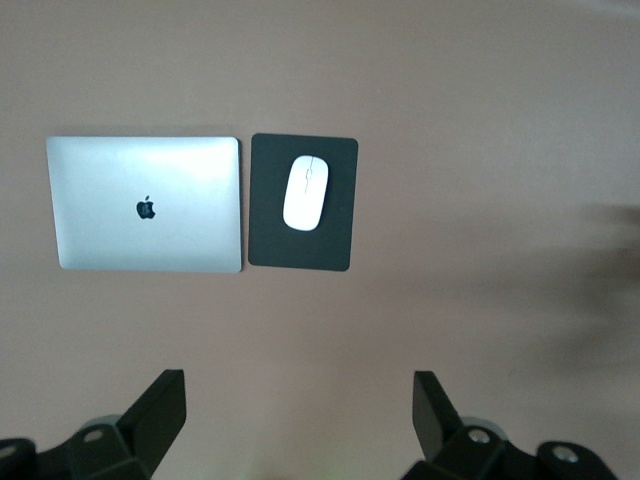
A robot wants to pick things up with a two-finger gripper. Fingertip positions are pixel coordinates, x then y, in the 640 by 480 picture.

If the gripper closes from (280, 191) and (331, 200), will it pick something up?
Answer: Yes

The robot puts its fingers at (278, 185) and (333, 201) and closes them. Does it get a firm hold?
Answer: Yes

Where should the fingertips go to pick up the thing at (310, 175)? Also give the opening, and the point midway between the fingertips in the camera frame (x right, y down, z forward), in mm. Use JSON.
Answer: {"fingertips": [[281, 187], [330, 197]], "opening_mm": 78, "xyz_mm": [-26, -79, 600]}

